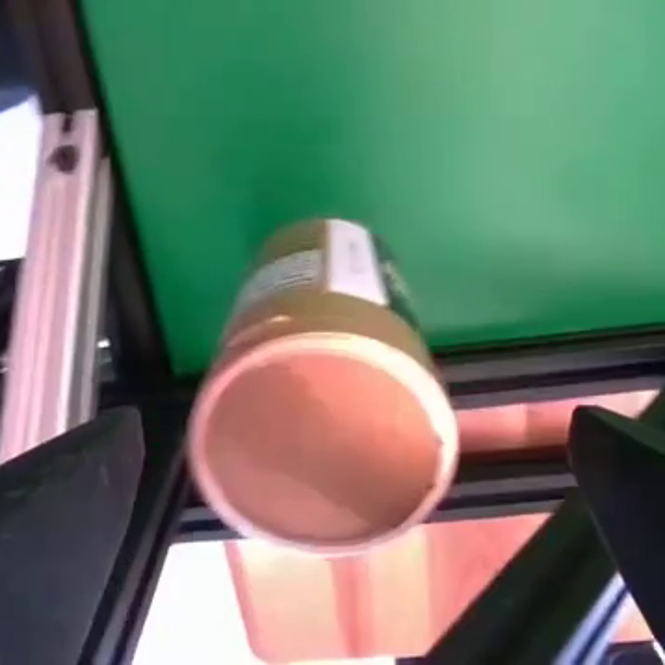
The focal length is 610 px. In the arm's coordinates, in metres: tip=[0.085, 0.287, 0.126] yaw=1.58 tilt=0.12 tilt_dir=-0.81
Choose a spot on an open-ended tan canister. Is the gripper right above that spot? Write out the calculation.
Open-ended tan canister: at (316, 394)
Spot straight below the gripper: (368, 390)
Error right in the image ~ -0.011 m
Error up in the image ~ -0.002 m
Image right, in the arm's axes = (cos(yaw), sin(yaw)) = (cos(1.58), sin(1.58)) = (-0.009, 1.000)
Image up, in the arm's axes = (-sin(yaw), cos(yaw)) = (-1.000, -0.009)
Move = error right * image right + error up * image up = -0.011 * (-0.009, 1.000) + (-0.002) * (-1.000, -0.009) = (0.002, -0.011) m
New position = tip + move = (0.085, 0.287) + (0.002, -0.011) = (0.087, 0.276) m
Length of the move = sqrt(0.002**2 + (-0.011)**2) = 0.011 m
Lined up (within 0.02 m)? 0.011 < 0.02, so yes
